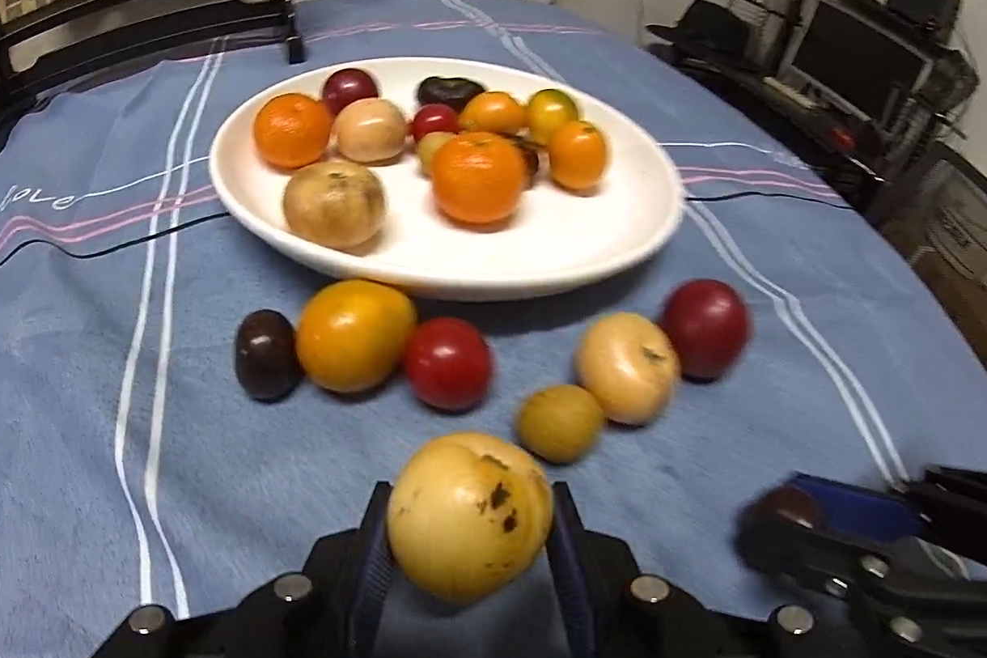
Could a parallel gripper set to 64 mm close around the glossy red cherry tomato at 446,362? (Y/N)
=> Y
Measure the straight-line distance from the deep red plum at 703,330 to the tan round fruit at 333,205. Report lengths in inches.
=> 6.1 in
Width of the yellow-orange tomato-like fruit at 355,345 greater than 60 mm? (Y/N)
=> N
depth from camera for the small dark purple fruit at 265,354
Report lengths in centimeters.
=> 15.7 cm
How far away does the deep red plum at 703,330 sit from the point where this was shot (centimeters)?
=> 18.0 cm
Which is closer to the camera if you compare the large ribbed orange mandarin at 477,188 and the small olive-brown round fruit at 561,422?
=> the small olive-brown round fruit
